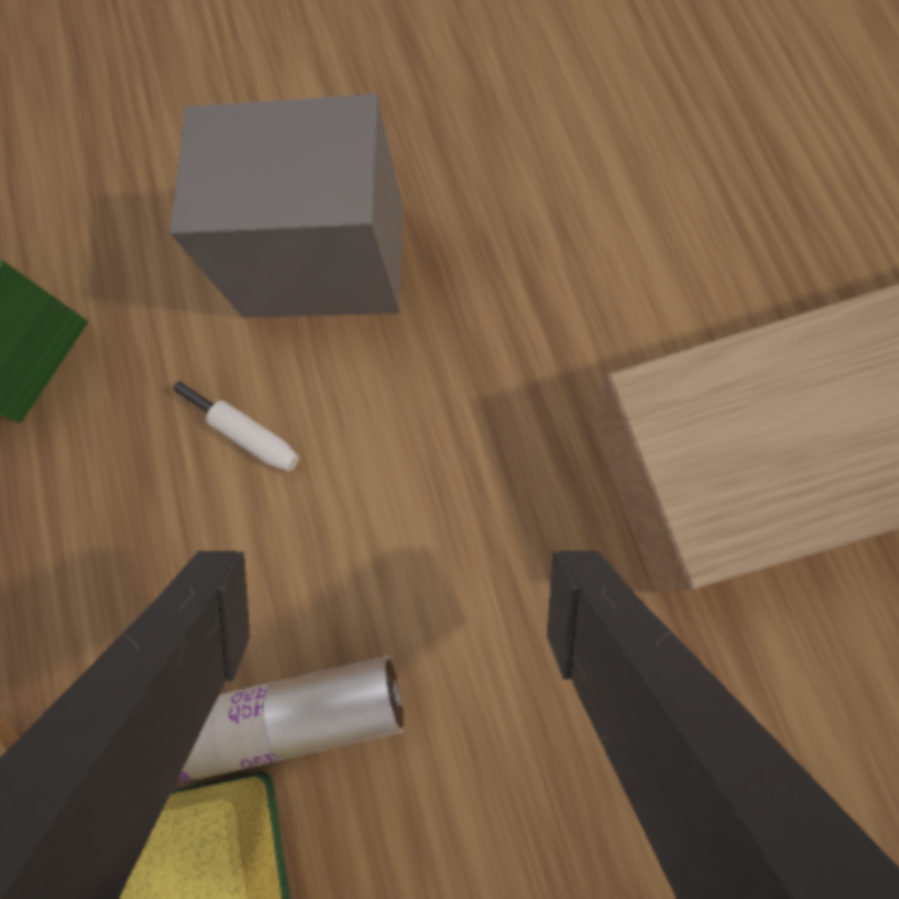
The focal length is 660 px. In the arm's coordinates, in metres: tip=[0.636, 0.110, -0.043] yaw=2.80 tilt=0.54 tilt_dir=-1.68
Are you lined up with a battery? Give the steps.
Battery: pixel (298, 718)
Spot straight below the gripper: (418, 597)
Gap right in the picture ≈ -0.031 m
Gap up in the picture ≈ -0.032 m
Picture right, in the arm's axes = (cos(yaw), sin(yaw)) = (cos(2.80), sin(2.80)) = (-0.942, 0.335)
Picture up, in the arm's axes = (-sin(yaw), cos(yaw)) = (-0.335, -0.942)
Move = gap right × picture right + gap up × picture up = -0.031 × (-0.942, 0.335) + (-0.032) × (-0.335, -0.942) = (0.040, 0.020) m
New position = tip + move = (0.636, 0.110) + (0.040, 0.020) = (0.676, 0.130) m
Length of the move = √(0.040² + 0.020²) = 0.045 m
Lined up (within 0.02 m)? 0.045 ≥ 0.02, so no
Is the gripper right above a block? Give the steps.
Block: pixel (293, 206)
Spot straight below the gripper: (418, 597)
Gap right in the picture ≈ -0.029 m
Gap up in the picture ≈ 0.101 m
Picture right, in the arm's axes = (cos(yaw), sin(yaw)) = (cos(2.80), sin(2.80)) = (-0.942, 0.335)
Picture up, in the arm's axes = (-sin(yaw), cos(yaw)) = (-0.335, -0.942)
Move = gap right × picture right + gap up × picture up = -0.029 × (-0.942, 0.335) + 0.101 × (-0.335, -0.942) = (-0.007, -0.105) m
New position = tip + move = (0.636, 0.110) + (-0.007, -0.105) = (0.629, 0.005) m
Length of the move = √((-0.007)² + (-0.105)²) = 0.105 m
Lined up (within 0.02 m)? 0.105 ≥ 0.02, so no
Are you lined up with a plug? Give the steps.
Plug: pixel (242, 429)
Spot straight below the gripper: (418, 597)
Gap right in the picture ≈ -0.056 m
Gap up in the picture ≈ 0.052 m
Picture right, in the arm's axes = (cos(yaw), sin(yaw)) = (cos(2.80), sin(2.80)) = (-0.942, 0.335)
Picture up, in the arm's axes = (-sin(yaw), cos(yaw)) = (-0.335, -0.942)
Move = gap right × picture right + gap up × picture up = -0.056 × (-0.942, 0.335) + 0.052 × (-0.335, -0.942) = (0.035, -0.068) m
New position = tip + move = (0.636, 0.110) + (0.035, -0.068) = (0.671, 0.042) m
Length of the move = √(0.035² + (-0.068)²) = 0.076 m
Lined up (within 0.02 m)? 0.076 ≥ 0.02, so no
